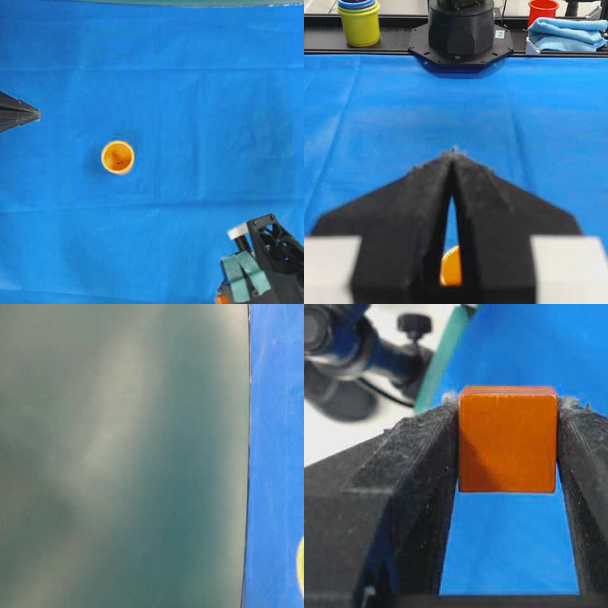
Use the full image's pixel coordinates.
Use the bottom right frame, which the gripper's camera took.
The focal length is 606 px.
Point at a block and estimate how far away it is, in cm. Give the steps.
Pixel: (508, 438)
Edge pixels: (459, 440), (558, 440)
Size in the image = 558 − 459 = 99 px
Physical size ≈ 2.3 cm
Distance from the camera = focal length × physical size / size in the image = 606 × 2.3 / 99 = 14.1 cm
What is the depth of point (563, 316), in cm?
42.8
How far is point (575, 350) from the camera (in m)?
0.426
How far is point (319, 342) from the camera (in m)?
0.289
